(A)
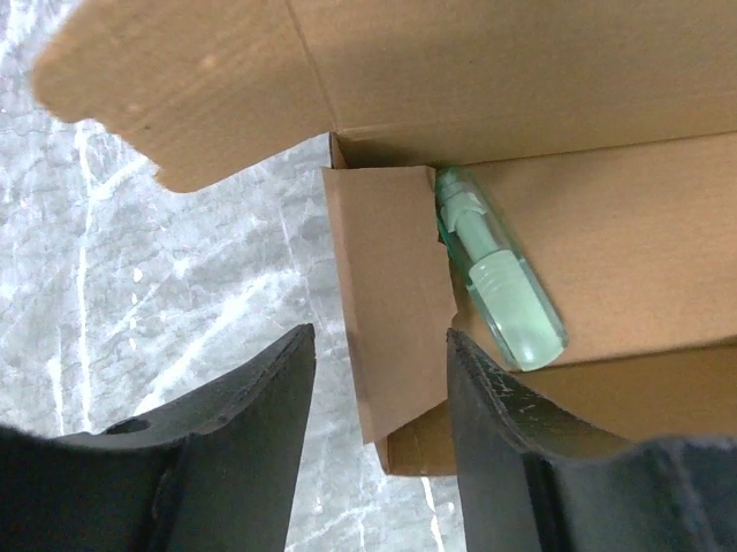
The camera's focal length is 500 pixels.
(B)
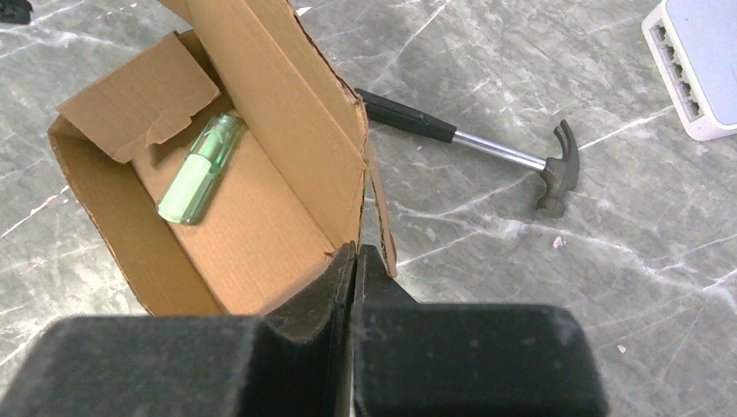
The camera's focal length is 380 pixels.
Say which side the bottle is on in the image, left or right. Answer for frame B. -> left
